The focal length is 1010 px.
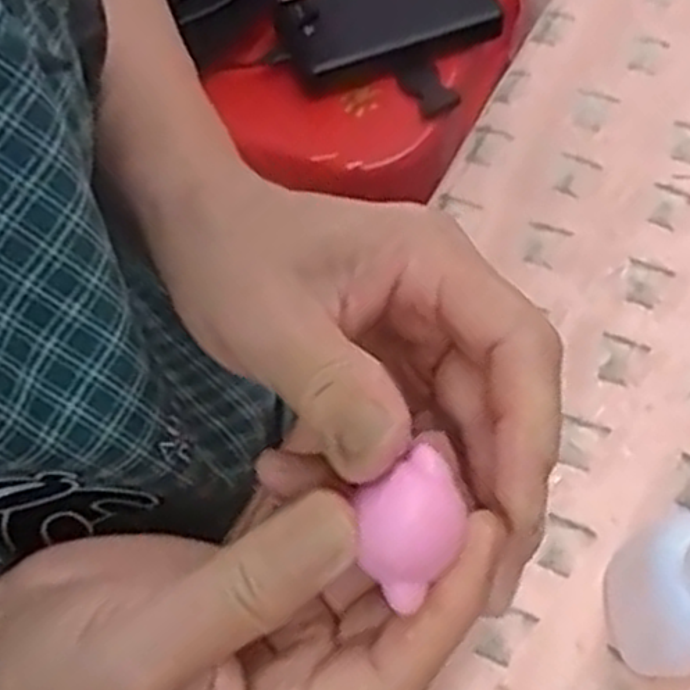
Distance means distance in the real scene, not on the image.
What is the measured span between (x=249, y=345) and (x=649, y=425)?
6.38 inches

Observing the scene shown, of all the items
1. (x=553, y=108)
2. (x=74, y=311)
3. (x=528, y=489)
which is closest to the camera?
(x=528, y=489)

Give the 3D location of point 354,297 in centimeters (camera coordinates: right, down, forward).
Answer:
(0.3, -1.2, 26.8)

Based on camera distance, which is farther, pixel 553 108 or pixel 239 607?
pixel 553 108

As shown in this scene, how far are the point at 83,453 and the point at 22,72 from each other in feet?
0.32

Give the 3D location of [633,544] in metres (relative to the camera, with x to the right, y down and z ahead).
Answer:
(0.097, 0.067, 0.330)

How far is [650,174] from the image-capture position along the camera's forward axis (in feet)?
1.29

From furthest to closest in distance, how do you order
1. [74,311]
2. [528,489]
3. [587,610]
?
[587,610]
[74,311]
[528,489]

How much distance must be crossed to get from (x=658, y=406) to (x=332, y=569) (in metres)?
0.17

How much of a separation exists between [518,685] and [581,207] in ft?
0.61

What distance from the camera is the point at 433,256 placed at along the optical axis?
10.13 inches

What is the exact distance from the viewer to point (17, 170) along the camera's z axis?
0.26 meters

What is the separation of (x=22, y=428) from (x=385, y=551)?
98 mm

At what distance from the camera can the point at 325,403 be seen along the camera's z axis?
0.24 metres

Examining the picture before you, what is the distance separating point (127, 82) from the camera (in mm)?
326

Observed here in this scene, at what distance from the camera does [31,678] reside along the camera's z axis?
0.817ft

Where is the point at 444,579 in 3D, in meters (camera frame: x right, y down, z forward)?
(0.024, 0.056, 0.239)

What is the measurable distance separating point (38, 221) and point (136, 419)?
6.1 cm

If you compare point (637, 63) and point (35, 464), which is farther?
point (637, 63)

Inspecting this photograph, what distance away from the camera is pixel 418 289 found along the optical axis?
0.850ft

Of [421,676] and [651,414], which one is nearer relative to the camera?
[421,676]

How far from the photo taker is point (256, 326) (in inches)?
10.24

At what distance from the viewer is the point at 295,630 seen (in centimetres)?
27.3
